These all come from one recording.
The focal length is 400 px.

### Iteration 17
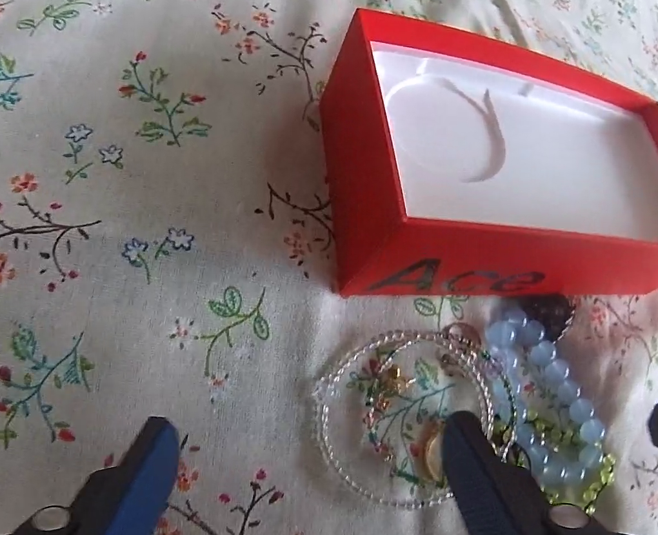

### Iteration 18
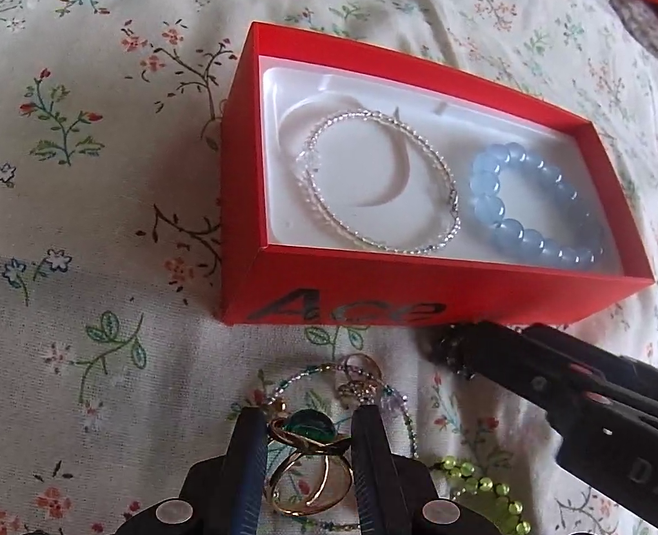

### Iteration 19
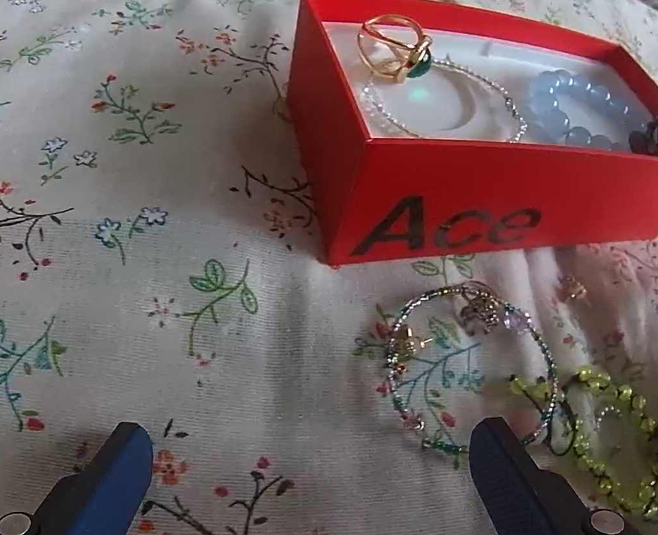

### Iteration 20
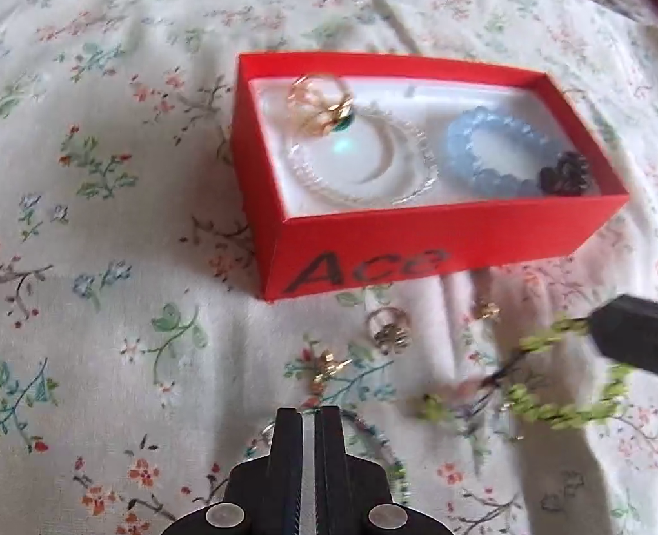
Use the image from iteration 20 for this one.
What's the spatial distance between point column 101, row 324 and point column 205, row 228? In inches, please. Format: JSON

{"answer_in": 2.5}

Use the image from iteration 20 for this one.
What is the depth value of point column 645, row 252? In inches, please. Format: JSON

{"answer_in": 10.4}

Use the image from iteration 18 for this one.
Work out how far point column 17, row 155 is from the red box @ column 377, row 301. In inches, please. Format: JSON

{"answer_in": 5.7}

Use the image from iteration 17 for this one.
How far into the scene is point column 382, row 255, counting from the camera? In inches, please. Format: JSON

{"answer_in": 5.6}

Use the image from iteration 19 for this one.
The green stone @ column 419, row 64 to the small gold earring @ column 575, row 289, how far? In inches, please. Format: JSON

{"answer_in": 4.4}

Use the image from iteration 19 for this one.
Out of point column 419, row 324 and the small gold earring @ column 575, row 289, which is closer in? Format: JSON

{"answer": "point column 419, row 324"}

